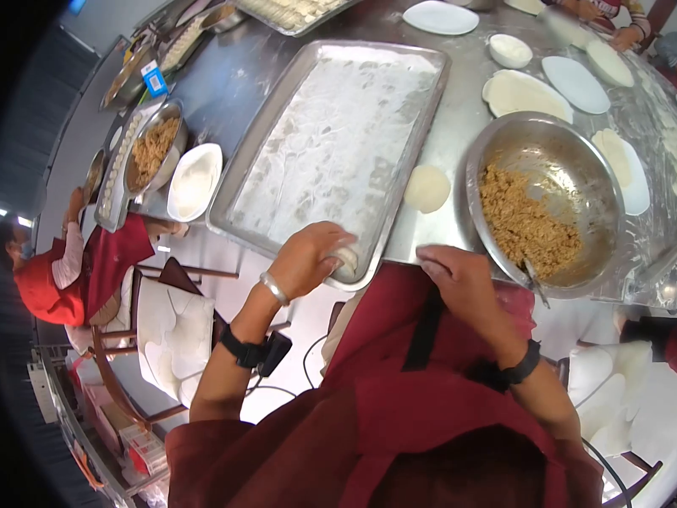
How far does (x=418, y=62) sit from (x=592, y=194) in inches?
16.74

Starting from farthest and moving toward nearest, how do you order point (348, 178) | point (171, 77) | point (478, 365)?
point (171, 77) → point (348, 178) → point (478, 365)

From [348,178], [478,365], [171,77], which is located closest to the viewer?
[478,365]

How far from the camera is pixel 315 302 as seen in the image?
1.083m

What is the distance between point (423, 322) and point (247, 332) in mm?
244

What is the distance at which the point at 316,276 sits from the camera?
33.4cm

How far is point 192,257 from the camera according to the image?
51.71 inches

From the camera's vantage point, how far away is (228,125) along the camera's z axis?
54.2cm

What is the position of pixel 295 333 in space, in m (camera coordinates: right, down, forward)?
(-0.191, 0.338, 1.080)

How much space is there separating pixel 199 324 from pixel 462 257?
694 millimetres

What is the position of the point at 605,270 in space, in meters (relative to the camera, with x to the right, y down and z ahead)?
(0.374, 0.024, 0.223)

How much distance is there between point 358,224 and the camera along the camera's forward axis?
16.32 inches

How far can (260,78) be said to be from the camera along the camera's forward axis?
540 millimetres

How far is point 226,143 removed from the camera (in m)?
0.536

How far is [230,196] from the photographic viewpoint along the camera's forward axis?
0.474 m

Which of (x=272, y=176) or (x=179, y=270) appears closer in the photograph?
(x=272, y=176)

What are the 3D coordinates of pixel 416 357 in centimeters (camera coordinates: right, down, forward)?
(10.2, 14.1, 32.5)

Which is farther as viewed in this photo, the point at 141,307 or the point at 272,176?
the point at 141,307

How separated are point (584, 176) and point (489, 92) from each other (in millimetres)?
238

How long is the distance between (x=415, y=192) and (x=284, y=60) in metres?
0.513

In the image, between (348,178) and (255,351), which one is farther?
(348,178)

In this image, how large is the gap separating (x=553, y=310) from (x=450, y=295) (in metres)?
0.855

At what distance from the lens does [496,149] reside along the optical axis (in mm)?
329
